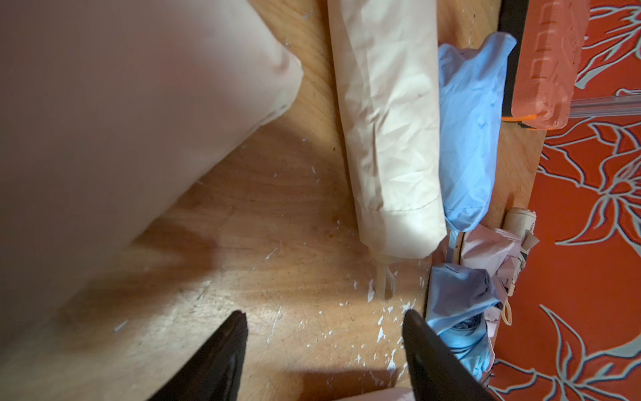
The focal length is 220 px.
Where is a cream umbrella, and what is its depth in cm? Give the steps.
Location: (388, 121)
Endpoints: (346, 149), (439, 145)
Apparent size = √((439 - 346)² + (149 - 145)²) = 93 px
True size ≈ 5.1 cm
Distance = focal length × true size / apparent size = 220 × 5.1 / 93 = 12.1 cm
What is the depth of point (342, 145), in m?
0.150
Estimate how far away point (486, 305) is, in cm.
23.6
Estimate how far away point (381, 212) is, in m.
0.132
